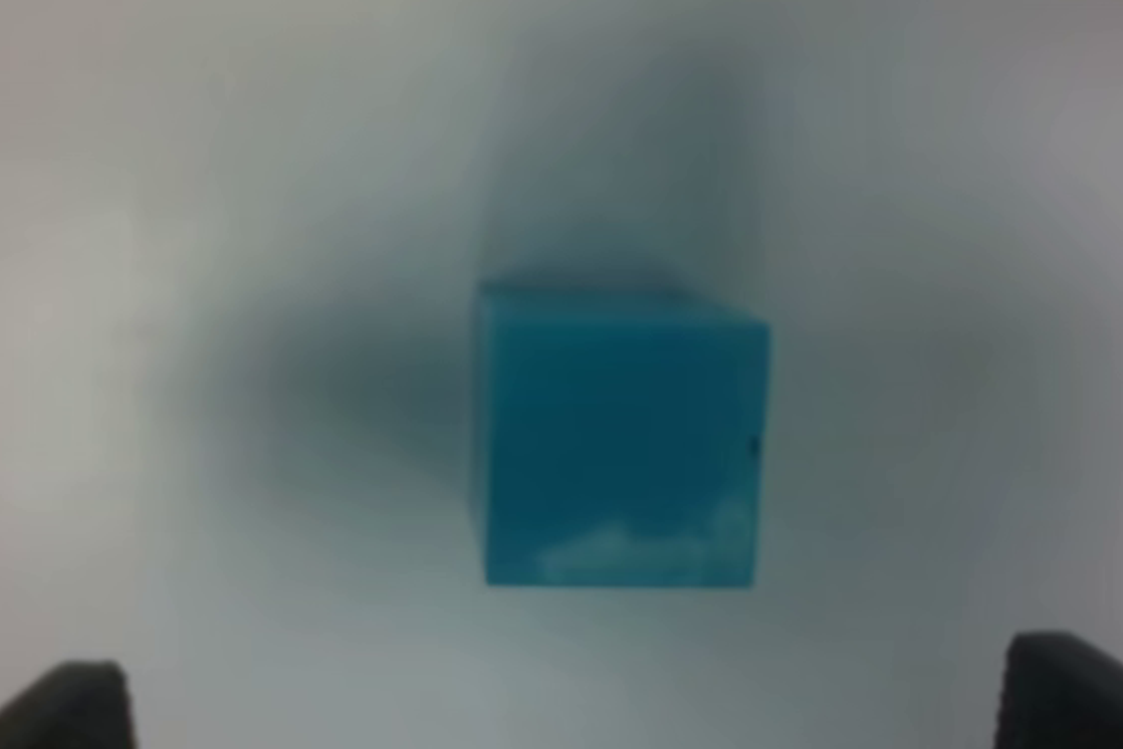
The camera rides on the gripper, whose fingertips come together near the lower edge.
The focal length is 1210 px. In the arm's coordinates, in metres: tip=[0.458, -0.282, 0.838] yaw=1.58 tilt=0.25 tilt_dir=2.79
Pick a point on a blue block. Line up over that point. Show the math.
Blue block: pixel (621, 400)
Going straight down, the gripper lands at: (504, 568)
Gap right in the picture ≈ 0.017 m
Gap up in the picture ≈ 0.024 m
Picture right, in the arm's axes = (cos(yaw), sin(yaw)) = (cos(1.58), sin(1.58)) = (-0.009, 1.000)
Picture up, in the arm's axes = (-sin(yaw), cos(yaw)) = (-1.000, -0.009)
Move = gap right × picture right + gap up × picture up = 0.017 × (-0.009, 1.000) + 0.024 × (-1.000, -0.009) = (-0.024, 0.017) m
New position = tip + move = (0.458, -0.282) + (-0.024, 0.017) = (0.434, -0.265) m
Length of the move = √((-0.024)² + 0.017²) = 0.029 m
Lined up before moving (within 0.02 m)? 0.029 ≥ 0.02, so no
